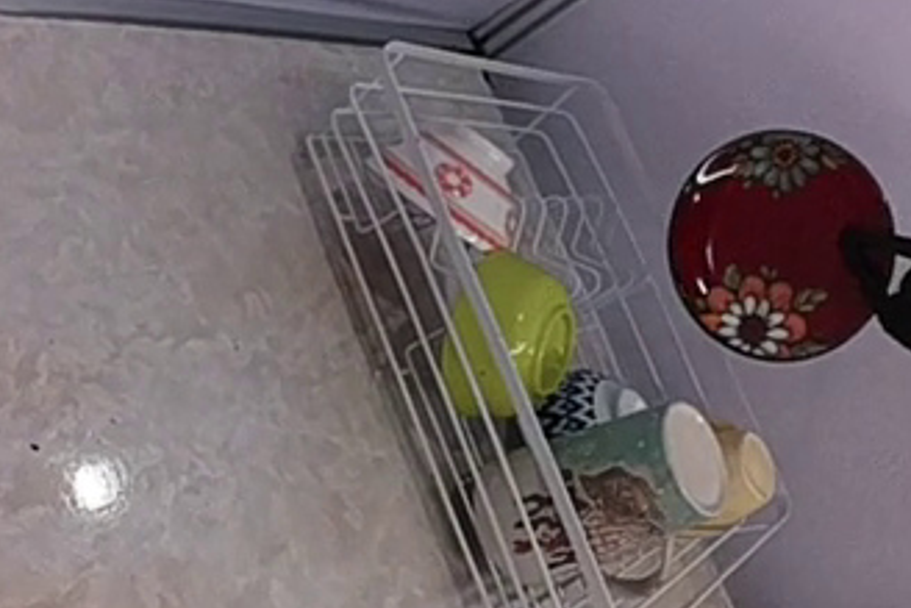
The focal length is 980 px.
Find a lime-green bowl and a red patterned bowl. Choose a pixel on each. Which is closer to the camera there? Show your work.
Lime-green bowl: pixel (531, 309), depth ~ 59.5 cm
Red patterned bowl: pixel (762, 212), depth ~ 65.8 cm
Comparison: 59.5 < 65.8
Answer: lime-green bowl
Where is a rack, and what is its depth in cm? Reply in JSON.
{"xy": [626, 290], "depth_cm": 95.0}
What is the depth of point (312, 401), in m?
0.583
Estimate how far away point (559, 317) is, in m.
0.615
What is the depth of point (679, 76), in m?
0.920
